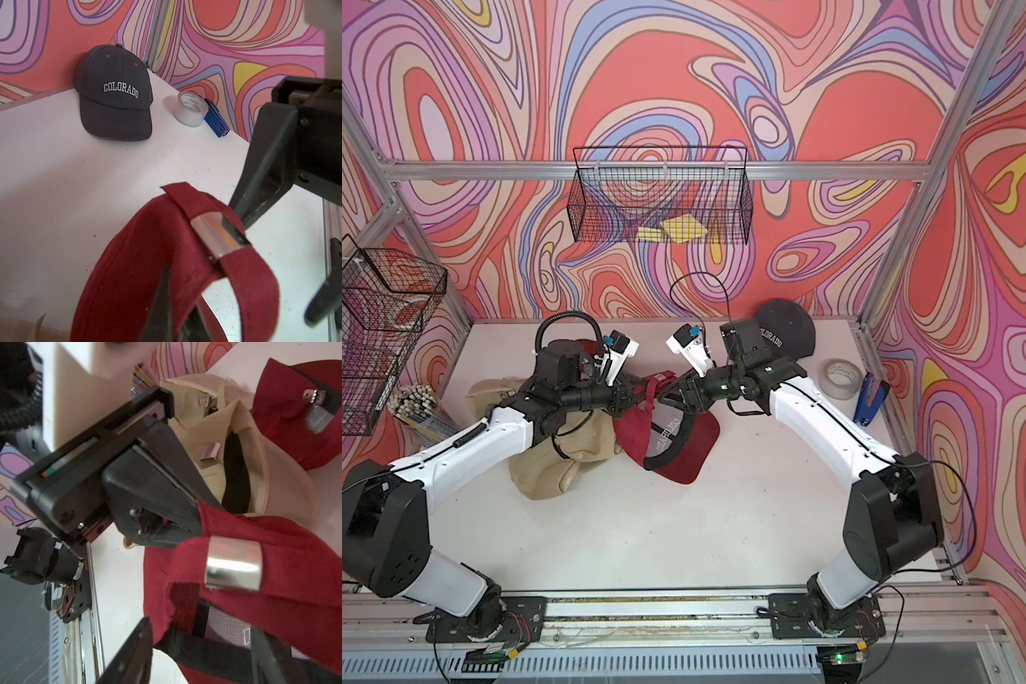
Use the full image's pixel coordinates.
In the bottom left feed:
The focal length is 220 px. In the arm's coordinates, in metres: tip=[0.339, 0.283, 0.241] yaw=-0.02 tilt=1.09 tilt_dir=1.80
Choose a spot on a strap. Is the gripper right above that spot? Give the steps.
Strap: pixel (217, 523)
Going straight down, the gripper lands at: (282, 645)
Offset right in the picture ≈ 0.013 m (measured parallel to the ground, though from here the point appears left of the landing spot)
Offset up in the picture ≈ 0.037 m
Picture right, in the arm's axes = (cos(yaw), sin(yaw)) = (cos(-0.02), sin(-0.02)) = (1.000, -0.020)
Picture up, in the arm's axes = (-sin(yaw), cos(yaw)) = (0.020, 1.000)
Move = offset right × picture right + offset up × picture up = 0.013 × (1.000, -0.020) + 0.037 × (0.020, 1.000) = (0.014, 0.037) m
New position = tip + move = (0.339, 0.283) + (0.014, 0.037) = (0.353, 0.320) m
Length of the move = √(0.014² + 0.037²) = 0.040 m
Lined up (within 0.02 m)? 0.040 ≥ 0.02, so no
